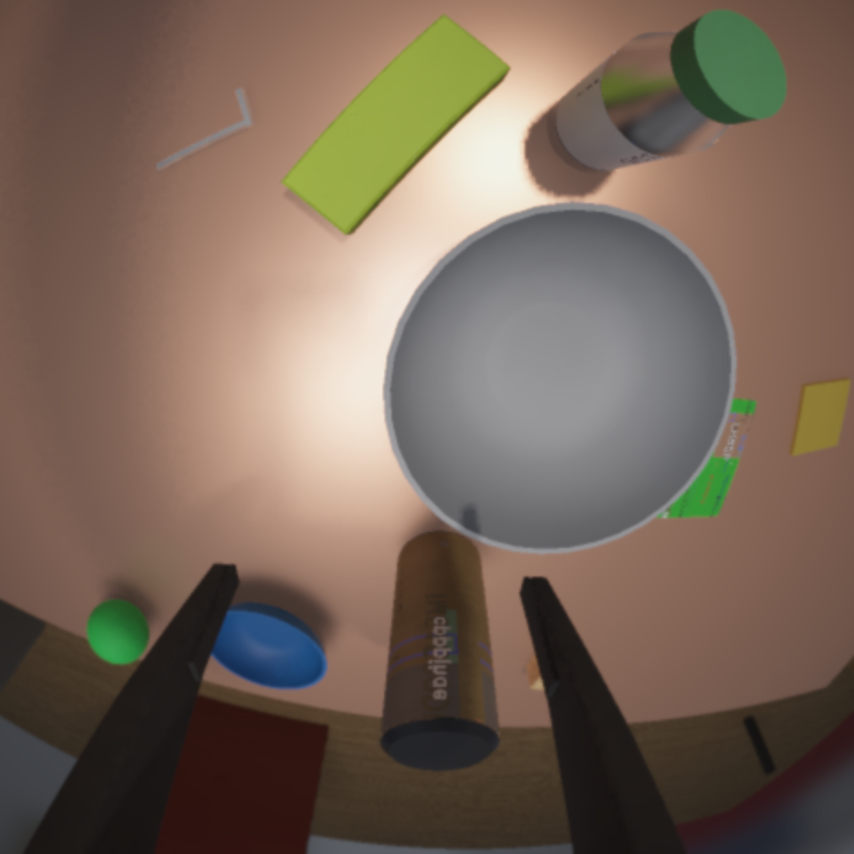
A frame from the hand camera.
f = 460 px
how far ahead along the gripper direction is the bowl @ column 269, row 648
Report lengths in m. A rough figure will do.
The bowl @ column 269, row 648: 0.13 meters.
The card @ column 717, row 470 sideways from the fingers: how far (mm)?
I'd say 210 millimeters right.
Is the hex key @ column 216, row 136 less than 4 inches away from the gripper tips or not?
No.
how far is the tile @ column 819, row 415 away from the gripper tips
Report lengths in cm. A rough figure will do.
Something like 31 centimeters.
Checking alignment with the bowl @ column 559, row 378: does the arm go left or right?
For the bowl @ column 559, row 378, it's right.
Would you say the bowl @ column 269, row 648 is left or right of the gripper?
My answer: left.
